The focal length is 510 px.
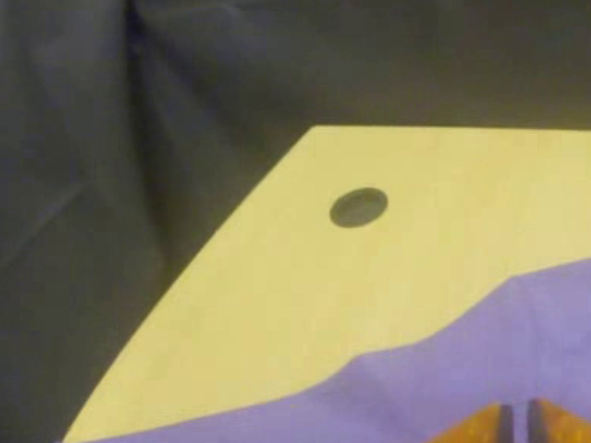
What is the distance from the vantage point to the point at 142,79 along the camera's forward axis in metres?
0.71

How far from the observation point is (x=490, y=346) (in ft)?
0.91

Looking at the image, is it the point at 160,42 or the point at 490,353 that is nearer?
the point at 490,353

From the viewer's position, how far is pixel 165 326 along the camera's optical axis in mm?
436

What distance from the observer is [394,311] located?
34.8cm

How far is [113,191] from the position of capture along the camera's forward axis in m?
0.85

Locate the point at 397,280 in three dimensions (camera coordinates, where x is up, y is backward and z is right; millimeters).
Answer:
(-51, -370, 76)

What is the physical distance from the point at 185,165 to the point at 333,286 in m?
0.48

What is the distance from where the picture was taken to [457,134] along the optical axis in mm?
505

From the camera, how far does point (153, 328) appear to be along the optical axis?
0.44 meters

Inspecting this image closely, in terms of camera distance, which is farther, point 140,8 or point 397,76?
point 140,8

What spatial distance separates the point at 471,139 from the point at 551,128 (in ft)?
0.29

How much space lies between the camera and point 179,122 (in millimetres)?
732

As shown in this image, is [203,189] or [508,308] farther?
[203,189]

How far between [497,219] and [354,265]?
12.6 centimetres

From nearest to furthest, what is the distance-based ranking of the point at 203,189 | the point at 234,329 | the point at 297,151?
the point at 234,329, the point at 297,151, the point at 203,189

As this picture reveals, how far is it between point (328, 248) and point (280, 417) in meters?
0.18

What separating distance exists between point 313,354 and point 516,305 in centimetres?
14.8

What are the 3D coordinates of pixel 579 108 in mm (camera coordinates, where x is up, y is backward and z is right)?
(131, -421, 278)

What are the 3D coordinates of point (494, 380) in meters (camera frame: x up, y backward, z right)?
(-0.108, -0.258, 0.107)

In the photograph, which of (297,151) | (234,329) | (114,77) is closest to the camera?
(234,329)

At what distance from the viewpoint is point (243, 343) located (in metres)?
0.38
